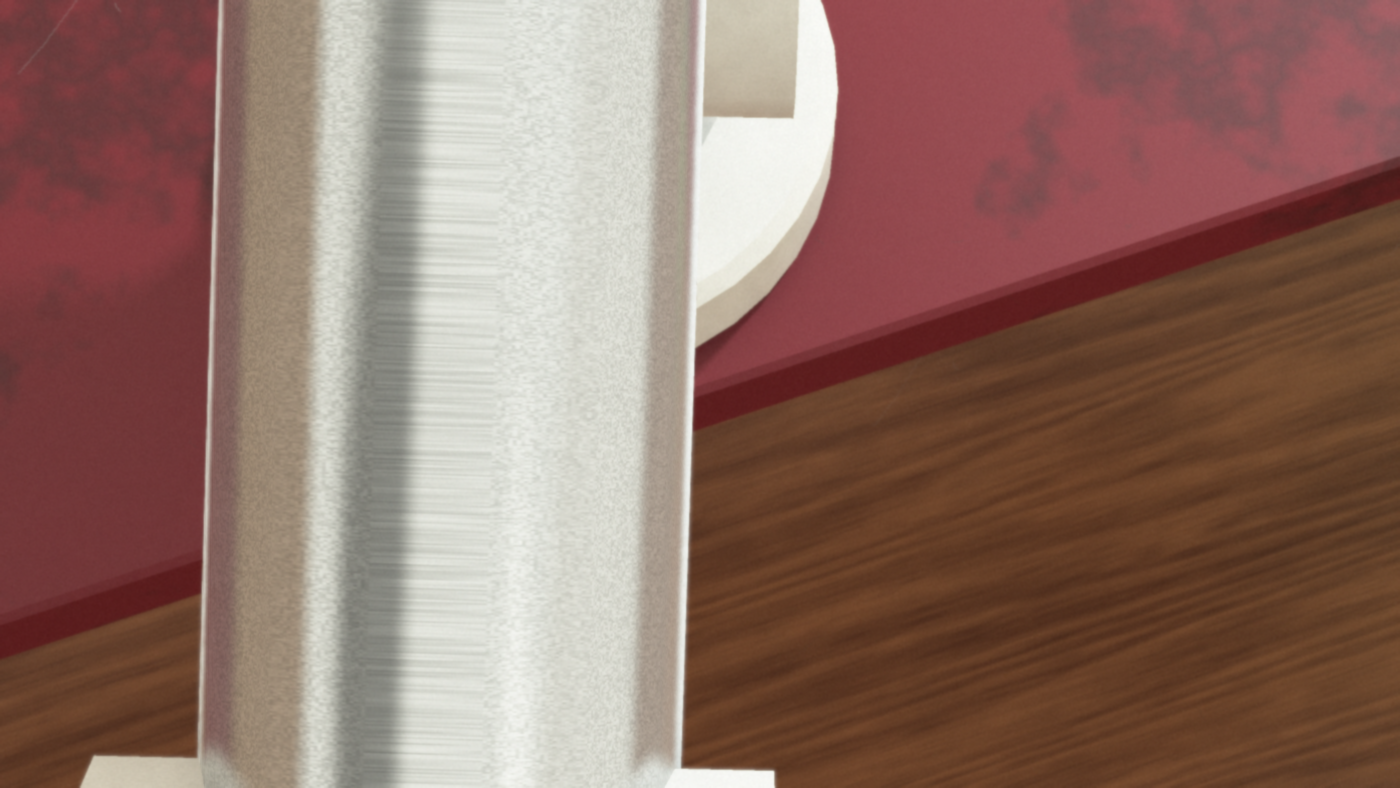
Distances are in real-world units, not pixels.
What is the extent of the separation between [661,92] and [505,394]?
0.055 meters

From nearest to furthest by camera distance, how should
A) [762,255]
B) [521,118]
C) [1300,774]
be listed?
[521,118] → [762,255] → [1300,774]

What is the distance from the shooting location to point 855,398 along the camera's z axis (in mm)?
1754

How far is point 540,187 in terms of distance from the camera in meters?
0.540

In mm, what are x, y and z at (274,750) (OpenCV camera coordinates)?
(-66, 55, 546)

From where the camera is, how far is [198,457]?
0.869 meters

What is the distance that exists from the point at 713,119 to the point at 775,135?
0.62 inches

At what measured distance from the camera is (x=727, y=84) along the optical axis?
0.742m

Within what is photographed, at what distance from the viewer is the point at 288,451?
0.544 m

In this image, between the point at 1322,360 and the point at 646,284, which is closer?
the point at 646,284

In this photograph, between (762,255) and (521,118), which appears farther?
(762,255)

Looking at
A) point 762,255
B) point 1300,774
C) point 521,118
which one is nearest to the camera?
point 521,118

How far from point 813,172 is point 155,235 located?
0.168m

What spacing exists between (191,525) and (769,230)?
0.521 ft

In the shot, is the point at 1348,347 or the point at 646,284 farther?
the point at 1348,347

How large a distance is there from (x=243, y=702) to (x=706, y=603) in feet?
3.842

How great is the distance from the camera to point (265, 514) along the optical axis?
54.8 centimetres

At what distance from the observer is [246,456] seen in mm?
552

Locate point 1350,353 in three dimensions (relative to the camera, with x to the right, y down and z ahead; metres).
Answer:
(0.325, -0.020, 1.761)

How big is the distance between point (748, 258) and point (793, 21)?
13.3 cm

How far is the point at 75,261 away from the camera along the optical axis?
88.6 centimetres

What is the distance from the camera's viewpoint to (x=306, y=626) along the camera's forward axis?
544 millimetres

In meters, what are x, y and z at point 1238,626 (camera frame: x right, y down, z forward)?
(0.262, 0.113, 1.715)
